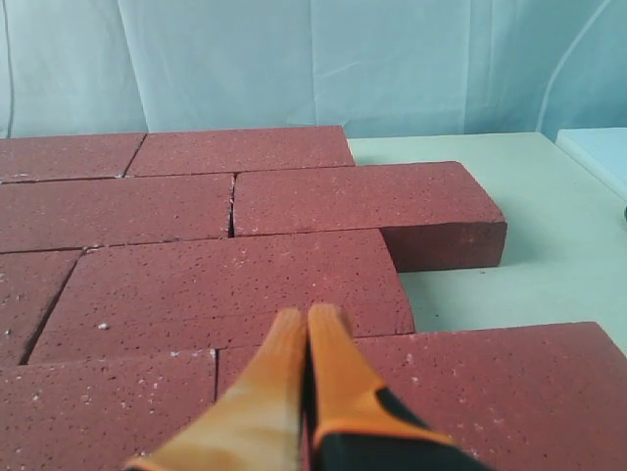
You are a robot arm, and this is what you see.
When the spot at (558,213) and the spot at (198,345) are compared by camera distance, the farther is the spot at (558,213).
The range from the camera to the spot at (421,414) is 24.9 cm.
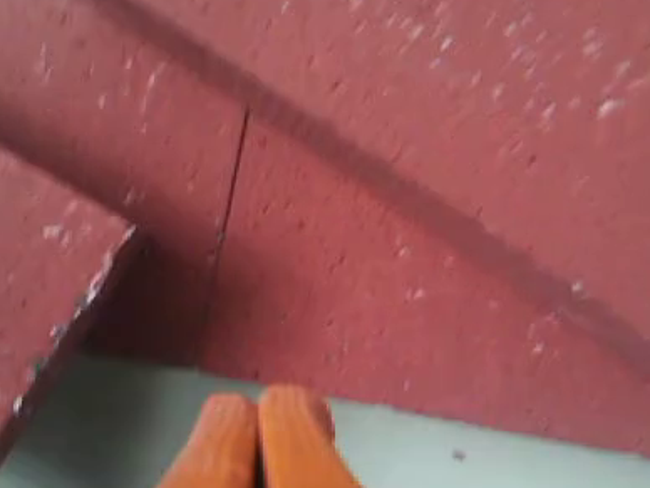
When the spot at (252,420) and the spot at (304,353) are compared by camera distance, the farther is the spot at (304,353).
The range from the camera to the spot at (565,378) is 28.3 cm.
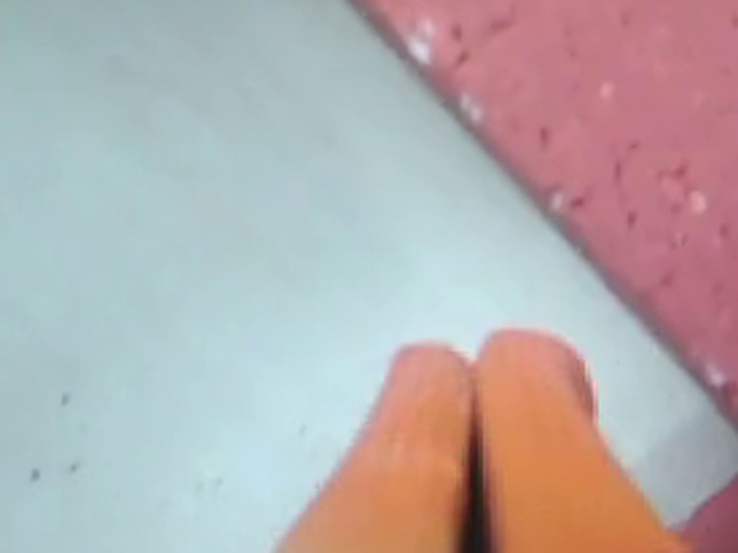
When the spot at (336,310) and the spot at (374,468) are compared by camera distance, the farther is the spot at (336,310).
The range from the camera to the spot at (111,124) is 19.0 cm.
